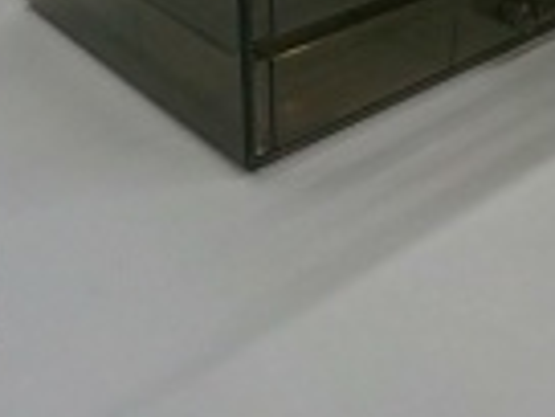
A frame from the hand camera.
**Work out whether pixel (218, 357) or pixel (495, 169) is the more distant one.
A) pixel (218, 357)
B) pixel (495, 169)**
B

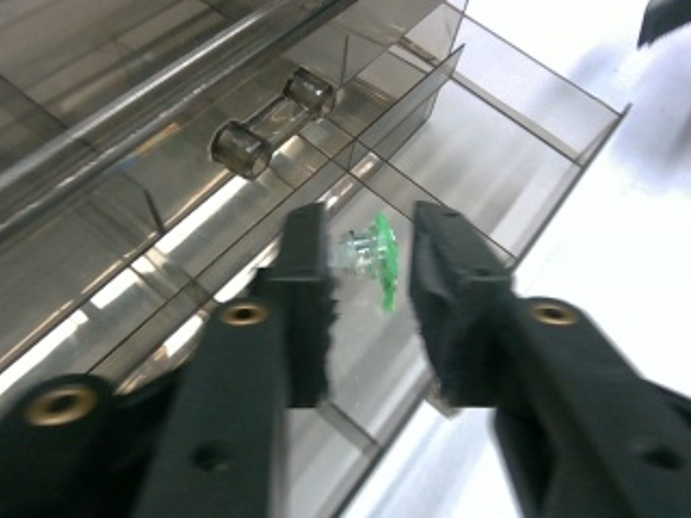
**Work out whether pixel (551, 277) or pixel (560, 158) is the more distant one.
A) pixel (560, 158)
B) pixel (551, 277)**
A

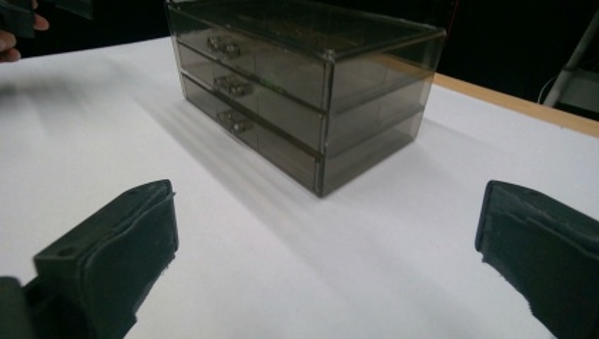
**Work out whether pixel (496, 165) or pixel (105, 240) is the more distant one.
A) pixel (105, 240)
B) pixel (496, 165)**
B

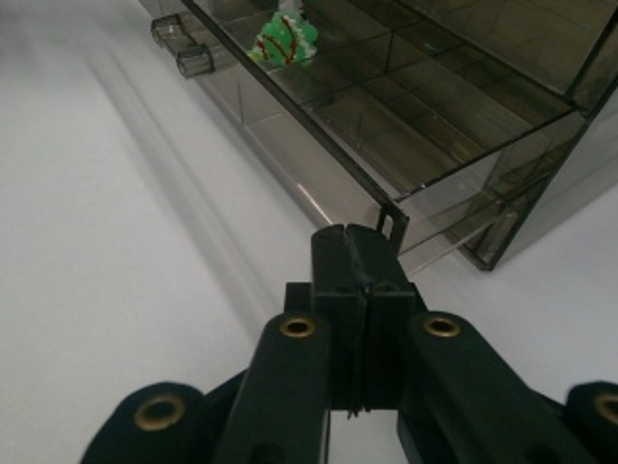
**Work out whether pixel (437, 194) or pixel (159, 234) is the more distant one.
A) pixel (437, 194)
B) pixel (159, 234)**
B

